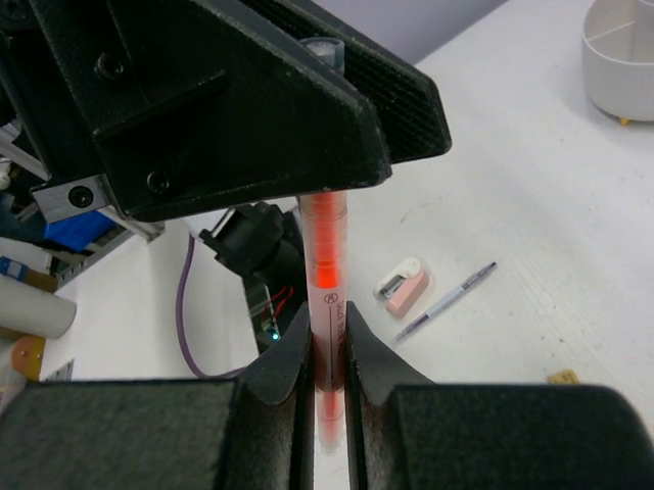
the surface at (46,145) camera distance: 4.3 in.
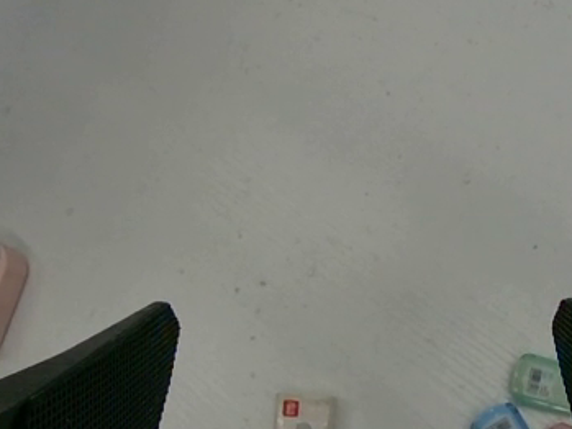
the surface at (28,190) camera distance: 17.0 in.
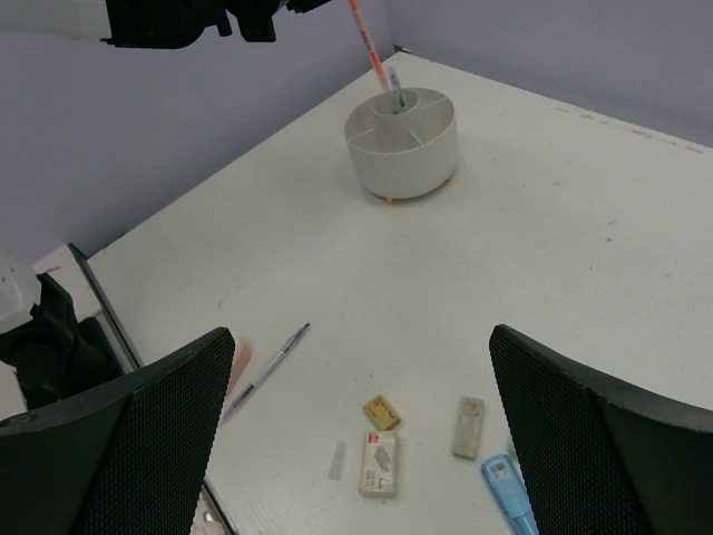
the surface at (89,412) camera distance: 3.1 in.
